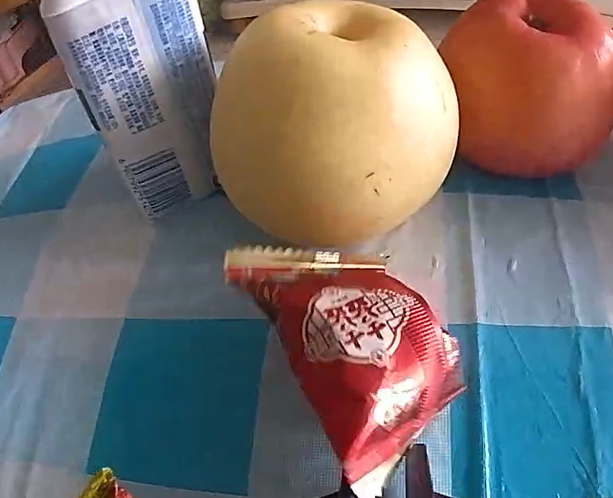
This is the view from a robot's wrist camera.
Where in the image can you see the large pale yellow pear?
<334, 124>
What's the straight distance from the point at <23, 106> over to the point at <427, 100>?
roughly 0.297 meters
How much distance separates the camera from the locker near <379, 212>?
I'd need a view that shows the locker, and this one doesn't.
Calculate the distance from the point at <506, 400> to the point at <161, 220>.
roughly 0.146 meters
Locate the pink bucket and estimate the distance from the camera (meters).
I can't tell, because I don't see any pink bucket.
